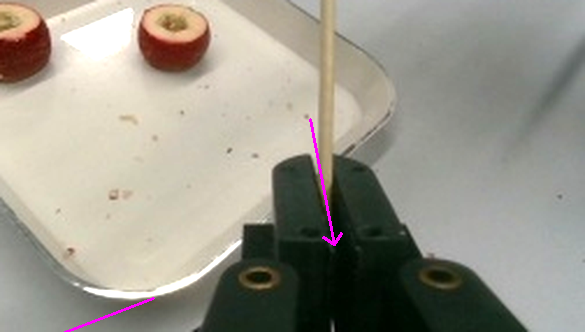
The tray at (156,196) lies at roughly 6.7 in from the camera.
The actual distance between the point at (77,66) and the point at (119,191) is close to 2.6 in.
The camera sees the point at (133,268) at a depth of 6.0 in.
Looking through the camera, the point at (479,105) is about 9.6 in away.
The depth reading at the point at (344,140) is 8.1 in.
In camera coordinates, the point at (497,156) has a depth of 8.8 in.
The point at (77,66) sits 7.9 in from the camera.
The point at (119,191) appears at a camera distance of 6.6 in.
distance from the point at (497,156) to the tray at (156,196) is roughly 5.8 in
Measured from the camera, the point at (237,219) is 6.7 in away.
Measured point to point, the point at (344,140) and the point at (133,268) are 3.8 in apart.
